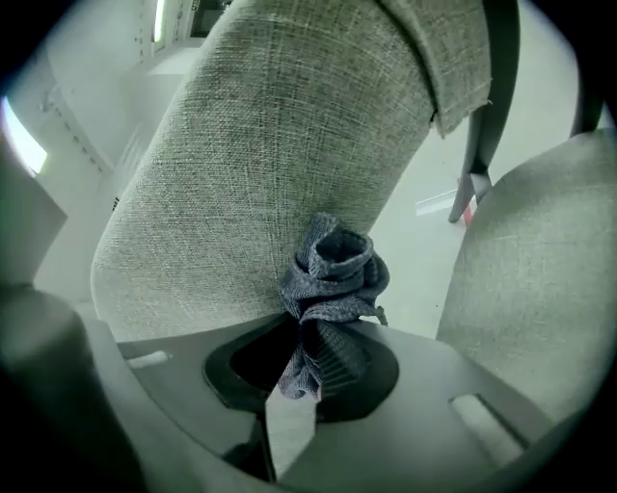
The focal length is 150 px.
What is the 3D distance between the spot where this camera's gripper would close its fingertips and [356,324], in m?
0.05

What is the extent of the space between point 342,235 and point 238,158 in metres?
0.07

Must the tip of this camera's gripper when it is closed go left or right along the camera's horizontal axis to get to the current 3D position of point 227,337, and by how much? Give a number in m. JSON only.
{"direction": "left", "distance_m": 0.030}

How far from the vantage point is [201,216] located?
75 mm

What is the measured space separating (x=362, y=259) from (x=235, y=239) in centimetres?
7.9

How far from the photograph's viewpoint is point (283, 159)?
2.72 inches

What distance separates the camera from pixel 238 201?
0.08 metres

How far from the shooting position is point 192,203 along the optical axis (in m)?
0.07

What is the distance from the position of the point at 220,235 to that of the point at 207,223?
11 millimetres

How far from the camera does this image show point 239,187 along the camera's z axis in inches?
2.83

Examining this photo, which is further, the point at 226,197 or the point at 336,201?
the point at 336,201

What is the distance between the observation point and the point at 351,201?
9.6 cm

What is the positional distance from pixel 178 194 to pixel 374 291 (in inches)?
5.25

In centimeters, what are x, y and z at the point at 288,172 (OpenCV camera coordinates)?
(-0.9, -3.8, 7.4)

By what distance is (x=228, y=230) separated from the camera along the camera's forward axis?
8.3 cm

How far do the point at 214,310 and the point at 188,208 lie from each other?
7.2cm

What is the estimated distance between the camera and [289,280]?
0.321ft

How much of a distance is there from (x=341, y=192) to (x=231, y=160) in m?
0.07

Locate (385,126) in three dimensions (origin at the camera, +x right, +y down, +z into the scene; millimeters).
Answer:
(47, -69, 67)

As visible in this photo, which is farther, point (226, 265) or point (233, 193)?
point (226, 265)

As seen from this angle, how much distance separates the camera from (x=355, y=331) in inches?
2.64

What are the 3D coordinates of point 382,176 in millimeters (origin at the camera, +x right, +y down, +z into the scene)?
(54, -47, 92)

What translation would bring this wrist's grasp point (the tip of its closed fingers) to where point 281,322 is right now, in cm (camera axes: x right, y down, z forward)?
(-0.8, -0.4, -2.3)
